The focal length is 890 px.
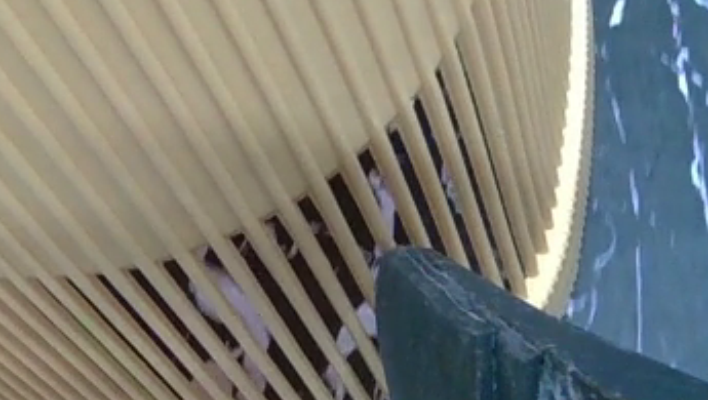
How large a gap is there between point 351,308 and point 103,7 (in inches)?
2.90

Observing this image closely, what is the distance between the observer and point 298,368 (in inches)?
6.36

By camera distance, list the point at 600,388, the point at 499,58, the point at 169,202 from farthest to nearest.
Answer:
the point at 499,58 > the point at 169,202 > the point at 600,388

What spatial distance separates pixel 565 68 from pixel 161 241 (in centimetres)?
11.2

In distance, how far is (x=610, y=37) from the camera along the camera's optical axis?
0.26 m

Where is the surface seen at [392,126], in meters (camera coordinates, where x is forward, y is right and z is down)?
(0.136, 0.005, -0.011)

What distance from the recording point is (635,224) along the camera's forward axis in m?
0.23

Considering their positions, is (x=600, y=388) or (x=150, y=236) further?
(x=150, y=236)

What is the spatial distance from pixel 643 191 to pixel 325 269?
12.2 cm

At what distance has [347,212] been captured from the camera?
0.463 feet

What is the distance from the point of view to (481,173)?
0.536 ft

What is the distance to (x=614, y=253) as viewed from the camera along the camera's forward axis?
23.2 centimetres

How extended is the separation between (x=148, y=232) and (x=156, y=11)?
3.8 cm

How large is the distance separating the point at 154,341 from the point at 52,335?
19 millimetres

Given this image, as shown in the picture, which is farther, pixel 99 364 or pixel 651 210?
pixel 651 210

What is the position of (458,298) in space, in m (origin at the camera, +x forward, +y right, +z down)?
(0.121, 0.013, 0.013)

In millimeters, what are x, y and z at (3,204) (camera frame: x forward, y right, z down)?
(122, -51, 1)

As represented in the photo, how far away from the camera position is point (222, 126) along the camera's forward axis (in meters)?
0.12

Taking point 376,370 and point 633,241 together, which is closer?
point 376,370

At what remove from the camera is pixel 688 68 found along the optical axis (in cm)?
25.4

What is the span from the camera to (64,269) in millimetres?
135

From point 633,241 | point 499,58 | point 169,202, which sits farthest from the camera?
point 633,241

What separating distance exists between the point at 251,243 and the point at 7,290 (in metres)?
0.04
